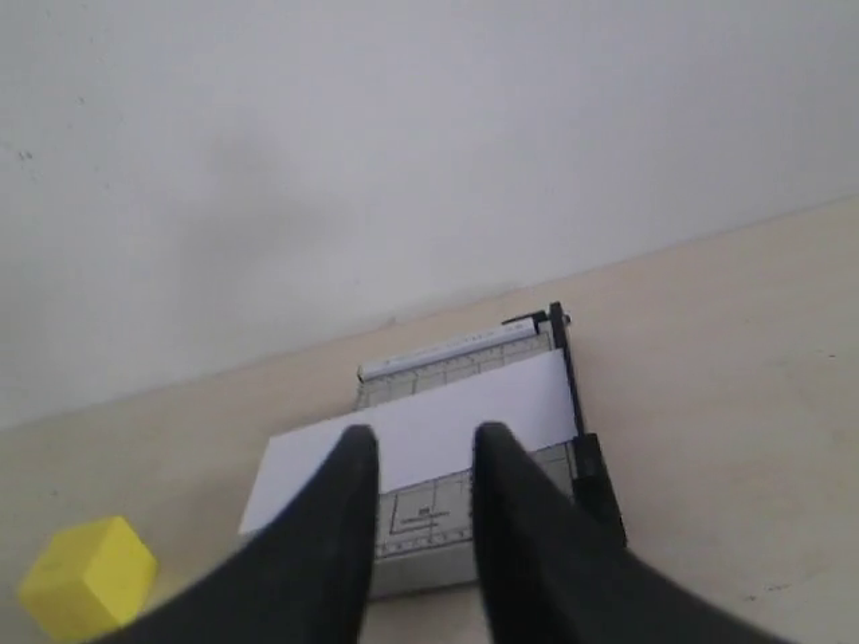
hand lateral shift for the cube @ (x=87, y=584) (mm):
231 to the left
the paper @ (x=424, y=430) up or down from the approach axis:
down
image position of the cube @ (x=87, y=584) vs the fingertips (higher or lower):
lower
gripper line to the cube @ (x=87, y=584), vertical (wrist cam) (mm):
278 down
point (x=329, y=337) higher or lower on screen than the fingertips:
higher
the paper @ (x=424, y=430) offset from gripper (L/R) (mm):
2 to the right
